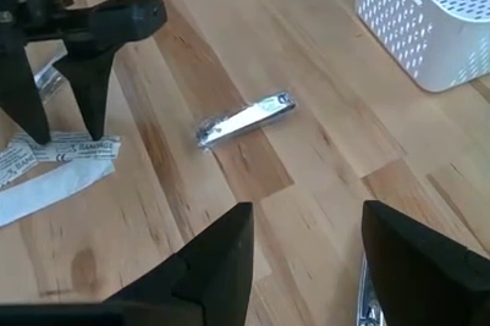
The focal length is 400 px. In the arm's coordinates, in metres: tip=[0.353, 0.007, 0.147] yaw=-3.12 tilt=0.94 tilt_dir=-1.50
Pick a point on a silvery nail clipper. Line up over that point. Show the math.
Silvery nail clipper: pixel (368, 310)
Going straight down, the gripper lands at: (309, 320)
Offset right in the image ~ 0.035 m
Offset up in the image ~ 0.003 m
Image right, in the arm's axes = (cos(yaw), sin(yaw)) = (cos(-3.12), sin(-3.12)) = (-1.000, -0.022)
Image up, in the arm's axes = (-sin(yaw), cos(yaw)) = (0.022, -1.000)
Move = offset right * image right + offset up * image up = 0.035 * (-1.000, -0.022) + 0.003 * (0.022, -1.000) = (-0.035, -0.004) m
Target = tip + move = (0.353, 0.007) + (-0.035, -0.004) = (0.318, 0.003) m
Length of the move = sqrt((-0.035)**2 + (-0.004)**2) = 0.035 m
Lined up to begin with (within 0.02 m)? 0.035 >= 0.02, so no
